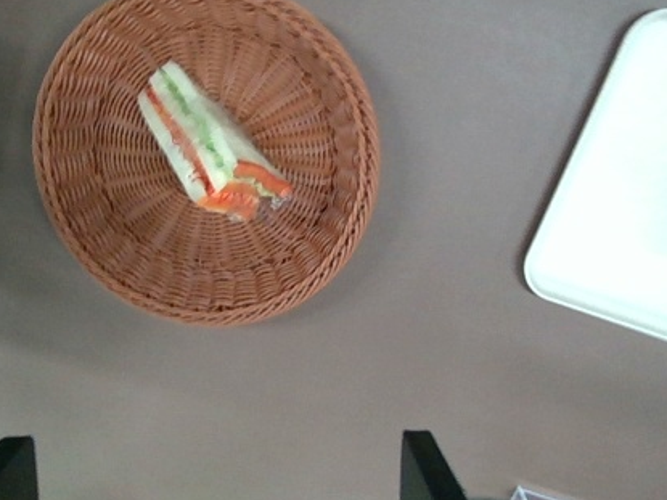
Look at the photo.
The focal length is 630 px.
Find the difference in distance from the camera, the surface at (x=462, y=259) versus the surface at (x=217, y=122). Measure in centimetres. ~11.9 cm
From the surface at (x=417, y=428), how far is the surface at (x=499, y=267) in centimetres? ~18.7 cm
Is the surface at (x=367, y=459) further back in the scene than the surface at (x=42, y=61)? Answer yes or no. yes
